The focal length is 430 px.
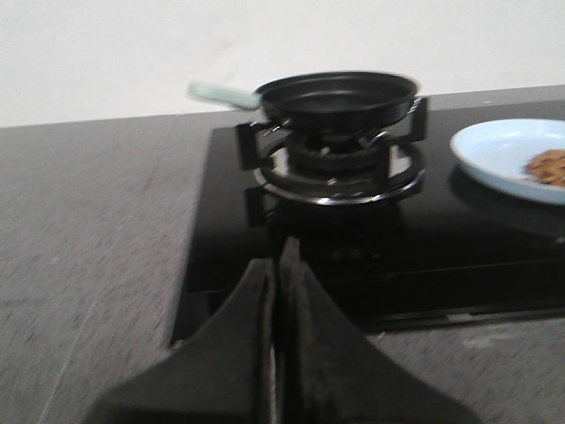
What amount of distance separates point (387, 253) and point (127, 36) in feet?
1.723

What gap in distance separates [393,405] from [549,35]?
81.3cm

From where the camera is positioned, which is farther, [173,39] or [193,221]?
[173,39]

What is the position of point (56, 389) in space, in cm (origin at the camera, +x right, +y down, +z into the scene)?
(-12.7, 11.0, 24.3)

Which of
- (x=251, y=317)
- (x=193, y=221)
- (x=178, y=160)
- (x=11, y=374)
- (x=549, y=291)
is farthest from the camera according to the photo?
(x=178, y=160)

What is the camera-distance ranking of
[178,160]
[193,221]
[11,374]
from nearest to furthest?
[11,374]
[193,221]
[178,160]

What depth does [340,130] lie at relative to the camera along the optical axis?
37.9 cm

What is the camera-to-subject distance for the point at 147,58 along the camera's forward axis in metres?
0.665

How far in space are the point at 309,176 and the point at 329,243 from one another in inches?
3.94

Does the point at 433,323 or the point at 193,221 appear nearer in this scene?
the point at 433,323

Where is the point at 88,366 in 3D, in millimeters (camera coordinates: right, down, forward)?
(-114, 102, 256)

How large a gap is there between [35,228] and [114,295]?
0.148 m

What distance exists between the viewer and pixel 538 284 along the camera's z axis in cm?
28.8

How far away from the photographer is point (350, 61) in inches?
27.22

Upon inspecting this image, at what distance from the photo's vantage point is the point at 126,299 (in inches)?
12.05

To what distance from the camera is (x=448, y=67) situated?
0.709 meters

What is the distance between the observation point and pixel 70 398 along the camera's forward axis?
0.776ft

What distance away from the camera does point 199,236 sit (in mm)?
369

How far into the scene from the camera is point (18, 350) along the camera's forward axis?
0.888ft

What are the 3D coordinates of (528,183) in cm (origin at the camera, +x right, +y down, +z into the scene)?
(20.9, -0.8, 37.3)

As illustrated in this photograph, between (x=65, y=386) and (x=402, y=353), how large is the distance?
0.191 meters

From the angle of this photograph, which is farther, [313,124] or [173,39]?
[173,39]

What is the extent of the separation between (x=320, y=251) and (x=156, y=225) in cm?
15.6
